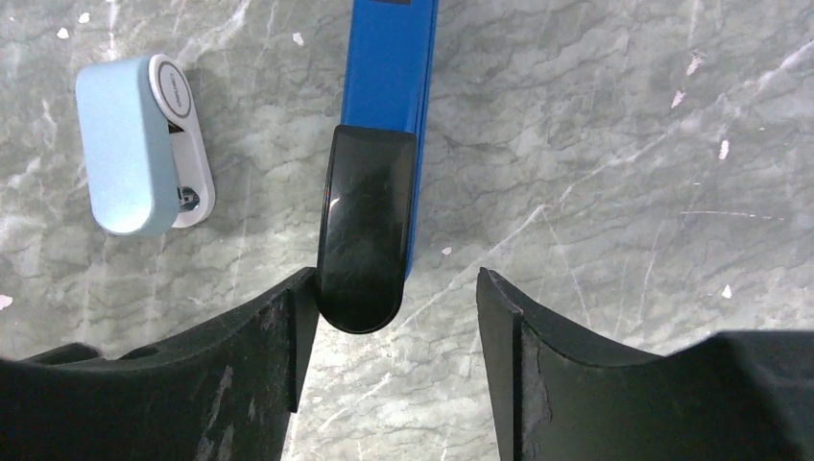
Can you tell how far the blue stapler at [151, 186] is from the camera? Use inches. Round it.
5
